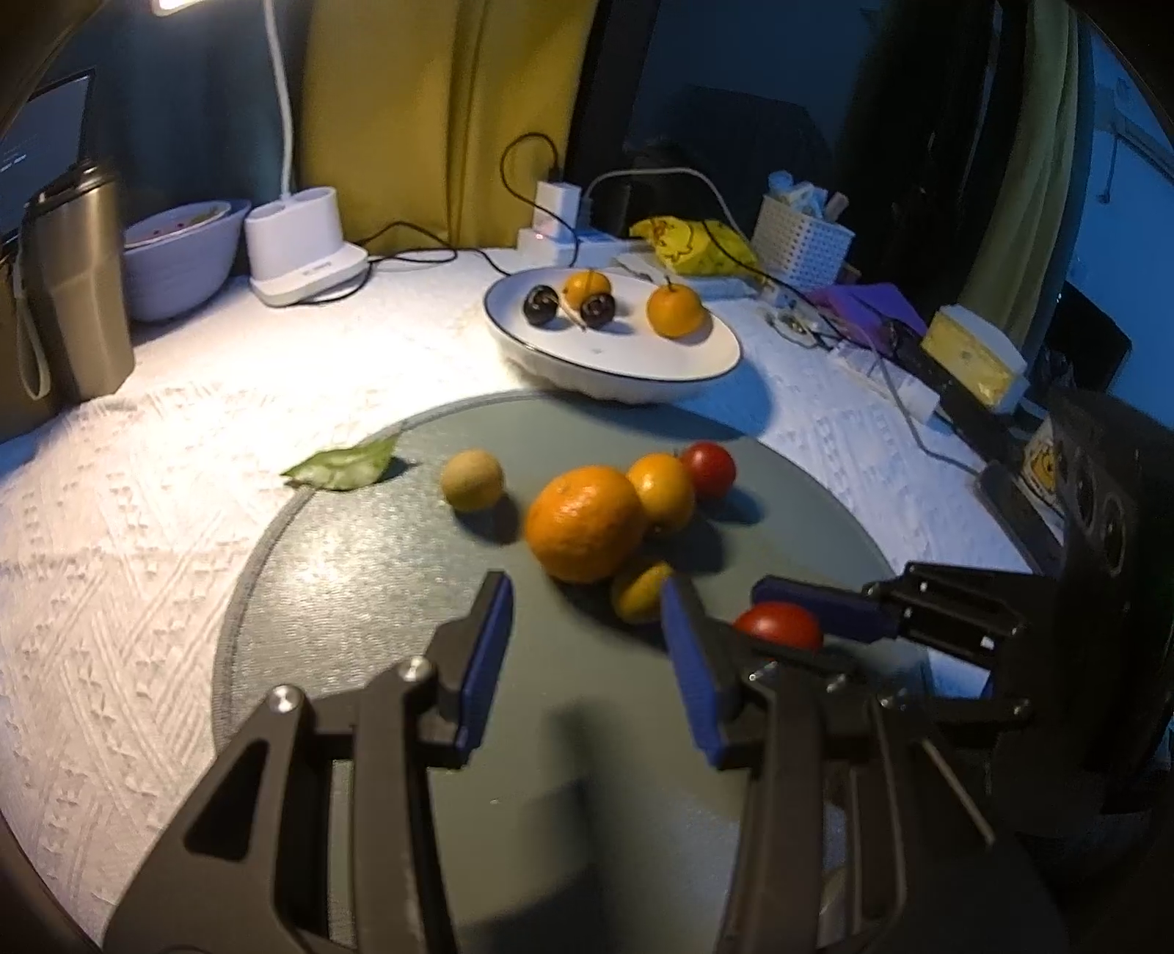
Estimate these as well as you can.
Q1. Range to the small red cherry tomato near 784,624?
A1. 13.4 cm

Q2. So how far away from us is the small round yellow-green fruit near 470,478 in this picture?
A2. 17.2 cm

Q3. How wide should I open the fingers to get around the small round yellow-green fruit near 470,478?
A3. 2.5 cm

Q4. Any idea how far the small red cherry tomato near 784,624 is from the small round yellow-green fruit near 470,478?
A4. 12.7 cm

